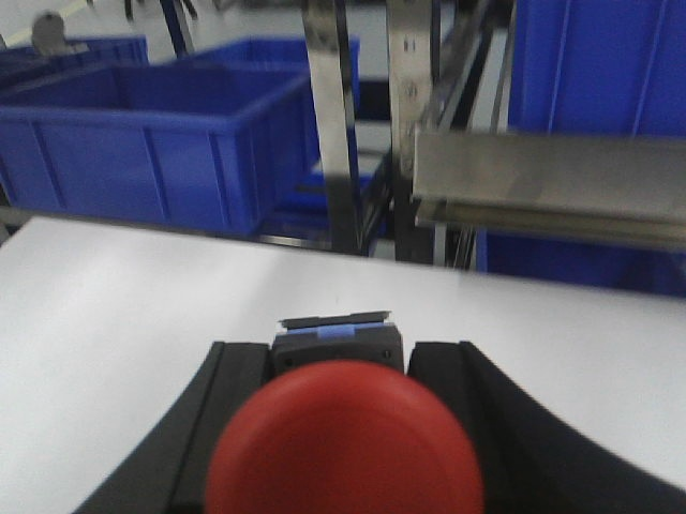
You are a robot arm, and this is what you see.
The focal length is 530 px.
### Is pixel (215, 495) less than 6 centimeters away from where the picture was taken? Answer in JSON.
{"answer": false}

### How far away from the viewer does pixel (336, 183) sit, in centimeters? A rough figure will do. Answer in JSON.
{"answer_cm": 69}

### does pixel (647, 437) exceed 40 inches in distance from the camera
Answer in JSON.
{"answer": false}

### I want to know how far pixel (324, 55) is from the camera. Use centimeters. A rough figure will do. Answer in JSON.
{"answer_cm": 58}

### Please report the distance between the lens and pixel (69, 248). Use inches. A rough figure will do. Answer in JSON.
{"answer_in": 28}

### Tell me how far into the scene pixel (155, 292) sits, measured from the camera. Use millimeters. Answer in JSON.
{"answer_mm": 625}

